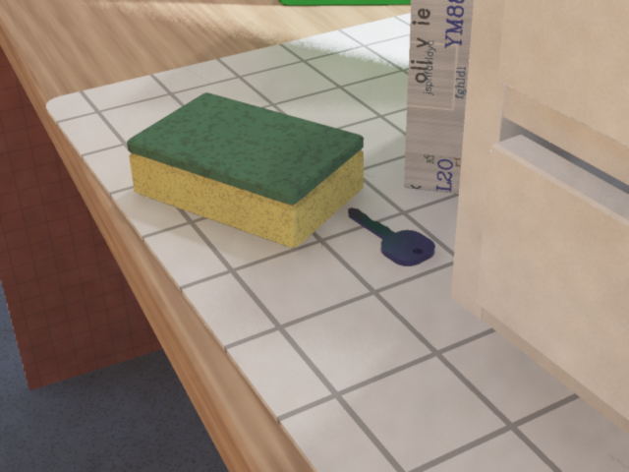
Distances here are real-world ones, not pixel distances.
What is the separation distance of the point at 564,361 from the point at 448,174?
0.137 m

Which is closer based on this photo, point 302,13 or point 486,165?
point 486,165

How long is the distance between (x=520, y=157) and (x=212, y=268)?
14.2 centimetres

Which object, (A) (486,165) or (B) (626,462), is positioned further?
(A) (486,165)

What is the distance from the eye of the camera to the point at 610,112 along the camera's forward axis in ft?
0.792

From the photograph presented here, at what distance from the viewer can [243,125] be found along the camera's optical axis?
41.3 cm

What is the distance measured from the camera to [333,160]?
1.266ft

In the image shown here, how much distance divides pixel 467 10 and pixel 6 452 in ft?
4.126

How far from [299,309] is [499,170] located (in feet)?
0.327

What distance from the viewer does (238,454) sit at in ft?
0.992

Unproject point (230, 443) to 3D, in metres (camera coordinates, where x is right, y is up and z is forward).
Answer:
(-0.027, -0.068, 0.309)

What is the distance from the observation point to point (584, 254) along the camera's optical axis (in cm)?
26.7

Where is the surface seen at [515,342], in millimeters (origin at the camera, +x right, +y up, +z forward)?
(70, -37, 329)

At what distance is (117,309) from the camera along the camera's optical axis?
60.55 inches

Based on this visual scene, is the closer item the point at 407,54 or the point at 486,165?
the point at 486,165

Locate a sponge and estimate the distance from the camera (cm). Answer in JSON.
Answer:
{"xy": [248, 167], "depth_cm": 38.2}

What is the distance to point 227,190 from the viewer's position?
0.383m

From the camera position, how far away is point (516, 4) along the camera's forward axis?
0.846ft
